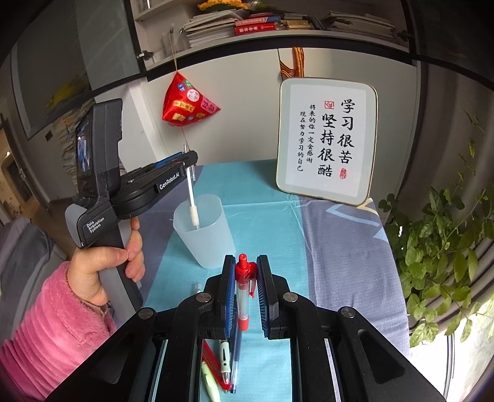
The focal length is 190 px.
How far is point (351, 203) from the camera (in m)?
0.33
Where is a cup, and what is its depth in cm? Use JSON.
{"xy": [205, 232], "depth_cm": 23.3}
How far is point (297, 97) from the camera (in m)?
0.31
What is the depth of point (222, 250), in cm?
27.0
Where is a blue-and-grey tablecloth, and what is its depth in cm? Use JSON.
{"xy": [340, 247], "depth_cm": 27.7}
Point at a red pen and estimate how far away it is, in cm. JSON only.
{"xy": [244, 291], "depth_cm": 12.7}
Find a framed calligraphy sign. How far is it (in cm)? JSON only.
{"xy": [327, 142], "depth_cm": 31.8}
